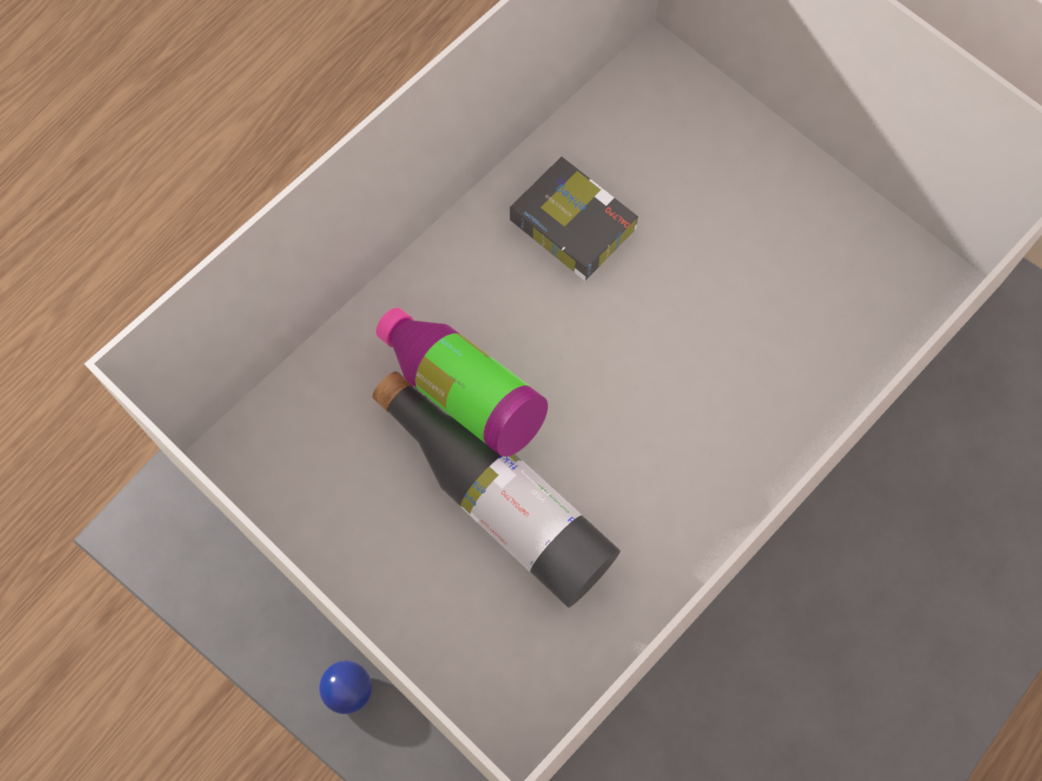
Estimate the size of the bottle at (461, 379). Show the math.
Physical span ≈ 15.9 cm
Edge pixels: (381, 318), (534, 435)
Span in pixels = sqrt((534 - 381)^2 + (435 - 318)^2) = 193 px
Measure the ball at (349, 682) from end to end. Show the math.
Physical span ≈ 3.9 cm
Edge pixels: (327, 705), (364, 668)
Span in pixels = sqrt((364 - 327)^2 + (705 - 668)^2) = 52 px
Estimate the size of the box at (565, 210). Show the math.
Physical span ≈ 9.2 cm
Edge pixels: (533, 185), (614, 250)
Span in pixels = sqrt((614 - 533)^2 + (250 - 185)^2) = 104 px
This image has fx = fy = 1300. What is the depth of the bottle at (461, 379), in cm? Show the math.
Distance from the camera = focal length * physical span / span in pixels = 1300 * 15.9 / 193 = 107.1 cm
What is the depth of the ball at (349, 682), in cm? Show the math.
Distance from the camera = focal length * physical span / span in pixels = 1300 * 3.9 / 52 = 97.5 cm
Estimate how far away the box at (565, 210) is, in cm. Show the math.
Distance from the camera = focal length * physical span / span in pixels = 1300 * 9.2 / 104 = 115.0 cm
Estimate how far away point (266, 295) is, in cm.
98.8
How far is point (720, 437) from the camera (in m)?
1.071
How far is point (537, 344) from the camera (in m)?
1.100
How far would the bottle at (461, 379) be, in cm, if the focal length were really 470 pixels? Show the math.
Distance from the camera = focal length * physical span / span in pixels = 470 * 15.9 / 193 = 38.7 cm
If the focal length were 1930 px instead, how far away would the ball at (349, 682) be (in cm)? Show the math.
Distance from the camera = focal length * physical span / span in pixels = 1930 * 3.9 / 52 = 144.8 cm
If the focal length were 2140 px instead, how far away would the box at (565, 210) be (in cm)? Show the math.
Distance from the camera = focal length * physical span / span in pixels = 2140 * 9.2 / 104 = 189.3 cm
